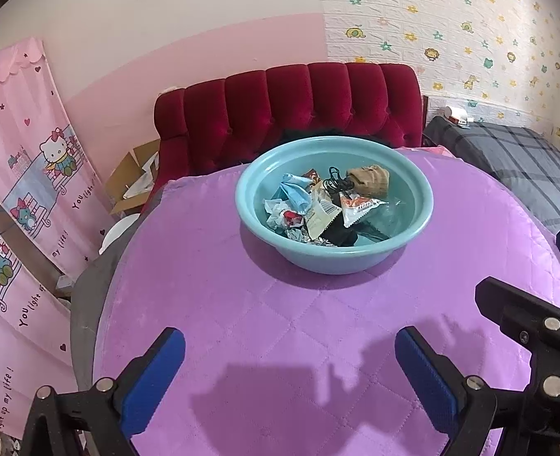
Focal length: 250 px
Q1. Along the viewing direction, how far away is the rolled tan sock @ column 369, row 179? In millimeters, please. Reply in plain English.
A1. From the lens, the rolled tan sock @ column 369, row 179 is about 343 mm away.

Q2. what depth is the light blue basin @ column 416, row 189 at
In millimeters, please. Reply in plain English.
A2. Looking through the camera, the light blue basin @ column 416, row 189 is about 322 mm away.

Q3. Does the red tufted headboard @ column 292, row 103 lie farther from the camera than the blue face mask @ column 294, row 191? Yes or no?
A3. Yes.

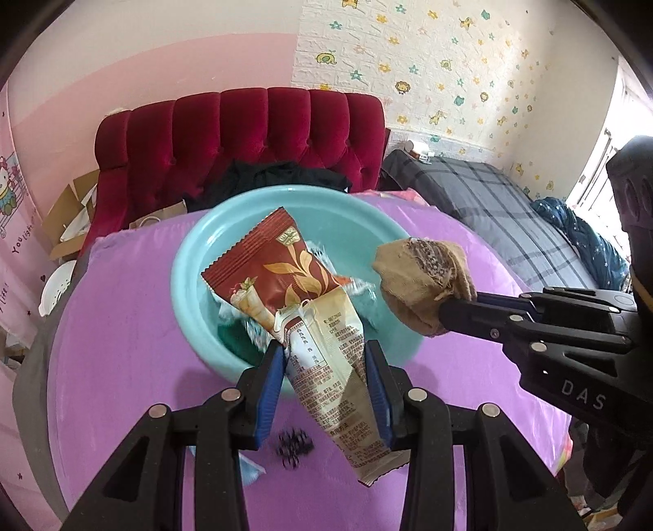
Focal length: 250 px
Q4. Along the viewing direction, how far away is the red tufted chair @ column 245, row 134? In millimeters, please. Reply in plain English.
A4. From the lens, the red tufted chair @ column 245, row 134 is about 792 mm away.

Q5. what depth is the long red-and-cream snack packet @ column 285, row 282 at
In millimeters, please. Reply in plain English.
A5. Looking through the camera, the long red-and-cream snack packet @ column 285, row 282 is about 114 mm away.

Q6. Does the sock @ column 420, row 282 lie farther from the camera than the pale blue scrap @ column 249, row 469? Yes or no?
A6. No.

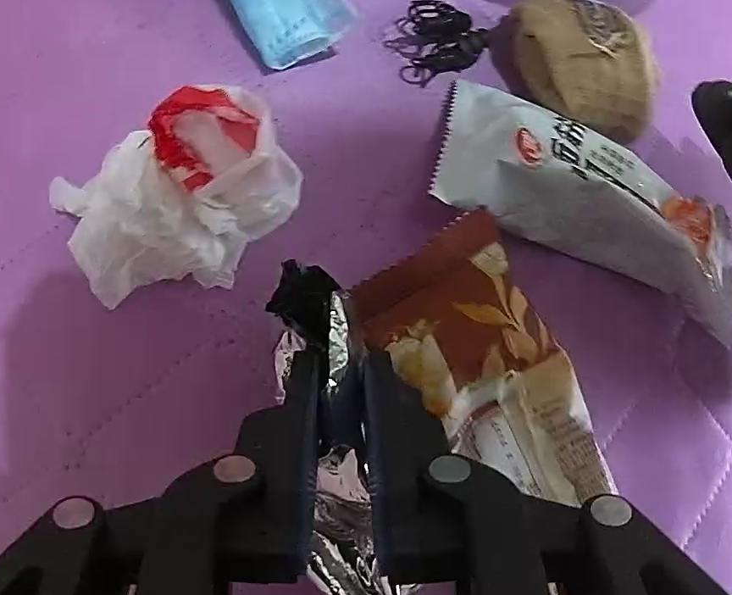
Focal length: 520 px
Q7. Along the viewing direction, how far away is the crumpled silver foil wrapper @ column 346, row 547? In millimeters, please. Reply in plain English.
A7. From the lens, the crumpled silver foil wrapper @ column 346, row 547 is about 114 mm away.

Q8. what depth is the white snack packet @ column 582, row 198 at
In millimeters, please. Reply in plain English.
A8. Looking through the camera, the white snack packet @ column 582, row 198 is about 157 mm away.

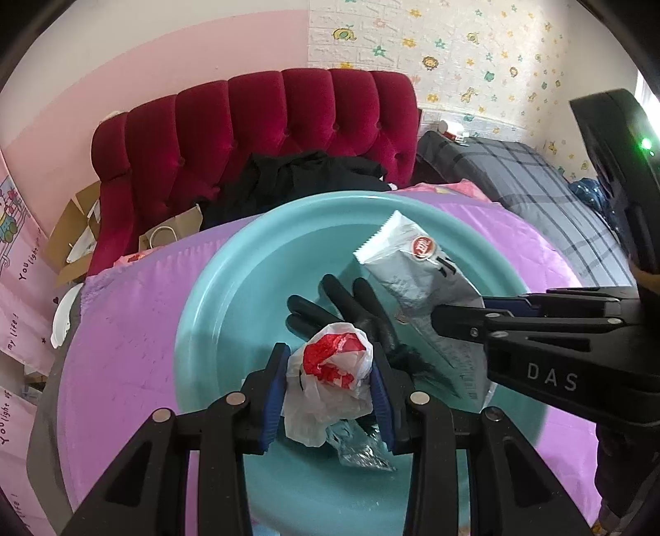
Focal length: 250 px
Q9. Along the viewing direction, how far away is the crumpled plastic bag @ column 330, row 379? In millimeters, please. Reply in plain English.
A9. From the lens, the crumpled plastic bag @ column 330, row 379 is about 98 mm away.

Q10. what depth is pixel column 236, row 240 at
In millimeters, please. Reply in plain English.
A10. Looking through the camera, pixel column 236, row 240 is about 182 mm away.

